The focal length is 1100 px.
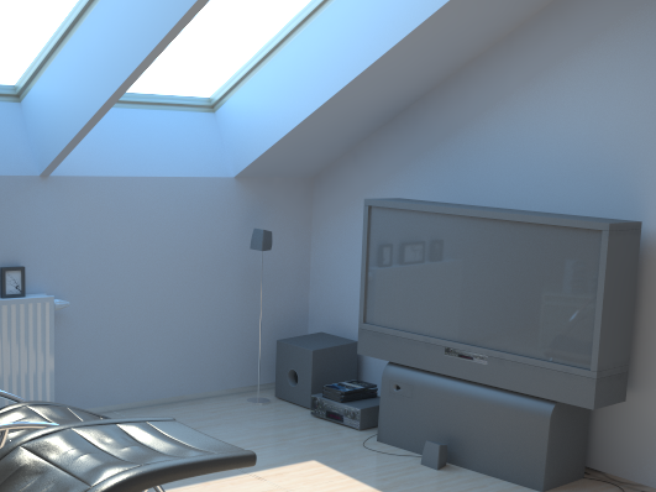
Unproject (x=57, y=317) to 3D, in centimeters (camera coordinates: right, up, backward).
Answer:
(-166, -44, -672)

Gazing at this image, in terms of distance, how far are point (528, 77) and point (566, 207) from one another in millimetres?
789

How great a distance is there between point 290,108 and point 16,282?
6.49ft

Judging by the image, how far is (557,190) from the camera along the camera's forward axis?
618 cm

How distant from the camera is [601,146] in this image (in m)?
5.95

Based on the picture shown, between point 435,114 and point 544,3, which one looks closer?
point 544,3

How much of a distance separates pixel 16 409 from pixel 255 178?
9.93 feet

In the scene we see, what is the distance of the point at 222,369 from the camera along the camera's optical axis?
24.7ft

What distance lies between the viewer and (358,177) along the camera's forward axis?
7499 mm

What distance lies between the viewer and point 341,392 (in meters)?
6.89

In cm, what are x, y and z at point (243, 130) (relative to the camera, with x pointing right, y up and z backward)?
(-55, 76, -733)

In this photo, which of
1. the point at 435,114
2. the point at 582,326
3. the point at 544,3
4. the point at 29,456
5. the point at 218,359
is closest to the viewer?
the point at 29,456

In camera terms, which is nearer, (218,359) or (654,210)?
(654,210)

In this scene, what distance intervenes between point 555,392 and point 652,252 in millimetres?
887

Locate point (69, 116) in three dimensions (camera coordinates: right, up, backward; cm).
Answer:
(-144, 72, -623)

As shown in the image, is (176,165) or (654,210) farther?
(176,165)

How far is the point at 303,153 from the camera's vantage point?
7.38m

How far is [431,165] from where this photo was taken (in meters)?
6.95

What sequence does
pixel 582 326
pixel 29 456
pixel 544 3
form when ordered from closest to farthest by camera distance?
pixel 29 456 → pixel 582 326 → pixel 544 3

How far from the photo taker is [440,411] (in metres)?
6.20

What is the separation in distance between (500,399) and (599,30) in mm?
2048

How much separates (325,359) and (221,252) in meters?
1.01

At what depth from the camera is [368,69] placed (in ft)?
21.0
